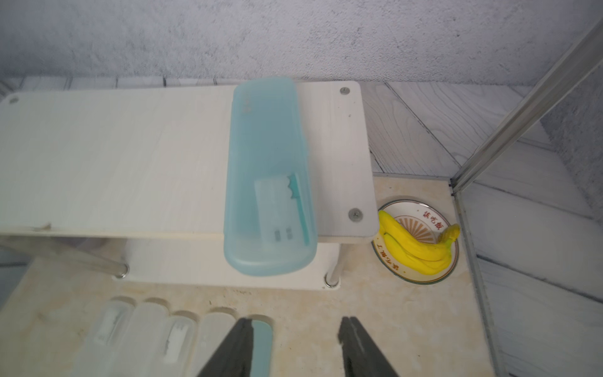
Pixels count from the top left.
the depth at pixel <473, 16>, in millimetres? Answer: It's roughly 318 millimetres from the lens.
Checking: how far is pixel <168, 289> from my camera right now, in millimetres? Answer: I'd estimate 499 millimetres.
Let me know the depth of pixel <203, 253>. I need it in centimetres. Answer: 47.1 centimetres from the camera.
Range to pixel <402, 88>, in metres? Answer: That's 0.439 metres.
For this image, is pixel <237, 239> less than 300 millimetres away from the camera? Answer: yes
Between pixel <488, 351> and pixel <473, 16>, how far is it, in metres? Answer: It's about 0.559 metres.
